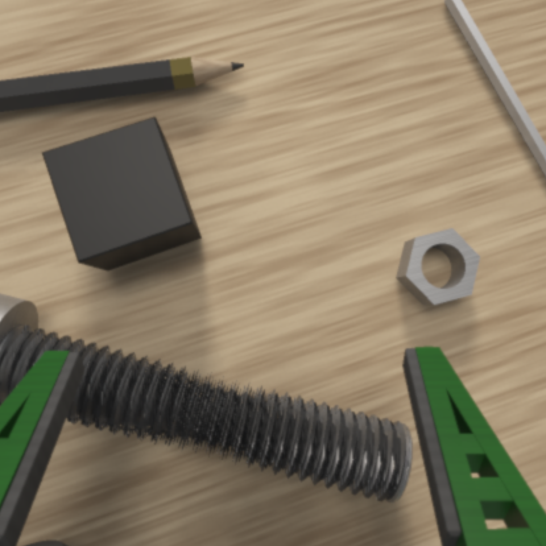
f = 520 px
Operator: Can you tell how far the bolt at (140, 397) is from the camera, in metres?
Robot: It's about 0.13 metres away.
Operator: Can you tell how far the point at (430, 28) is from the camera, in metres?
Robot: It's about 0.16 metres away.
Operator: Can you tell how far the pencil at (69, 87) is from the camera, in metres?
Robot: It's about 0.14 metres away.
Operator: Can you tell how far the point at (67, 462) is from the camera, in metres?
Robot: It's about 0.15 metres away.
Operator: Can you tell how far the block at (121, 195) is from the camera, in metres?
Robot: It's about 0.12 metres away.
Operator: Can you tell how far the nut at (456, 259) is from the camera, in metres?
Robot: It's about 0.15 metres away.
